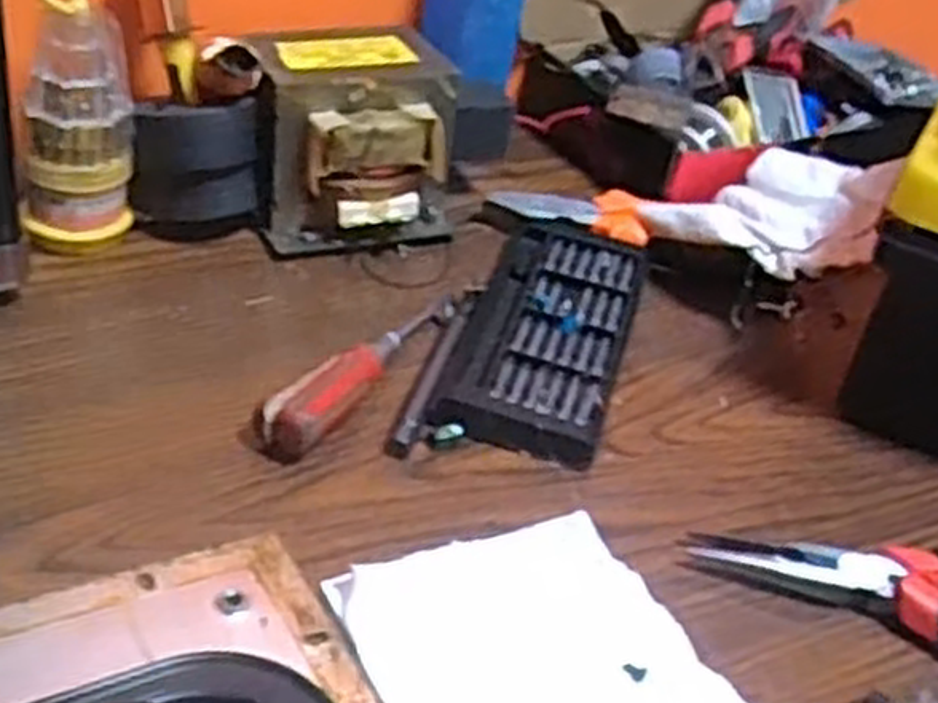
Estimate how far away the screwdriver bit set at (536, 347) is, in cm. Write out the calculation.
Edges: (580, 229), (503, 449)
Actual span parallel to the image plane: about 10.1 cm
Span in the image = sqrt((580 - 503)^2 + (449 - 229)^2) = 233 px
Focal length: about 1180 px
Depth = focal length * actual span / span in the image = 1180 * 10.1 / 233 = 51.2 cm
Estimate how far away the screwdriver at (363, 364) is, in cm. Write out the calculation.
Edges: (277, 459), (452, 296)
Actual span parallel to the image plane: about 9.7 cm
Span in the image = sqrt((452 - 277)^2 + (459 - 296)^2) = 239 px
Depth = focal length * actual span / span in the image = 1180 * 9.7 / 239 = 47.9 cm
